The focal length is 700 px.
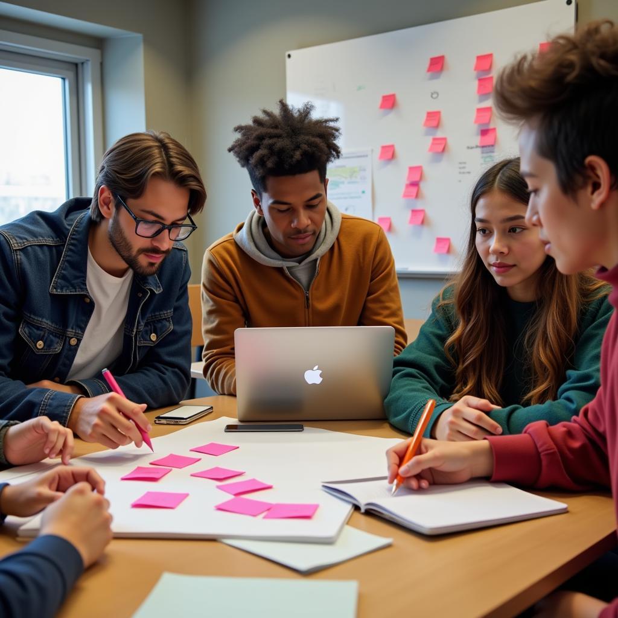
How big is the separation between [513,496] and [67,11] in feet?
11.3

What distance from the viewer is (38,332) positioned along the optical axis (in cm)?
156

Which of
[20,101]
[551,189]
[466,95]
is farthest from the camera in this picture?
[20,101]

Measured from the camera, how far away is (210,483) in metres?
1.10

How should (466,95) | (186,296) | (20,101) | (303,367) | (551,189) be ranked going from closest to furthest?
(551,189) → (303,367) → (186,296) → (466,95) → (20,101)

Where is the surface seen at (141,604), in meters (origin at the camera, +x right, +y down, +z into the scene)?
(-0.18, 0.32, 0.75)

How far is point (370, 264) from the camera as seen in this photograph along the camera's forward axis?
212 centimetres

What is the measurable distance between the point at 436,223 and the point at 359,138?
2.05 ft

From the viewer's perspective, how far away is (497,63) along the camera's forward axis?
10.1ft

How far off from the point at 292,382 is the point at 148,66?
303 centimetres

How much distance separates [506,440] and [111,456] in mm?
688

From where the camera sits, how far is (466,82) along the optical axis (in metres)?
3.17

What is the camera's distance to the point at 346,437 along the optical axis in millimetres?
1383

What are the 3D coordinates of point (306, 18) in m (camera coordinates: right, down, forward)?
(-0.01, -1.55, 3.72)

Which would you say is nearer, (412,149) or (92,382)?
(92,382)

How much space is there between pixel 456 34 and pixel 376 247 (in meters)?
1.55

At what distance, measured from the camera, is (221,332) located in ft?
6.53

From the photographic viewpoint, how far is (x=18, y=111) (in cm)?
378

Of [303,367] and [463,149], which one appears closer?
[303,367]

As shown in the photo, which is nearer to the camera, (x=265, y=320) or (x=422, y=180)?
(x=265, y=320)

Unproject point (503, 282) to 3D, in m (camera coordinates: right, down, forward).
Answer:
(0.41, -0.06, 1.49)

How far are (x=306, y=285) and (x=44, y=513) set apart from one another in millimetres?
1309

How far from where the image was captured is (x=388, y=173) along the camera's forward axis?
3477 mm
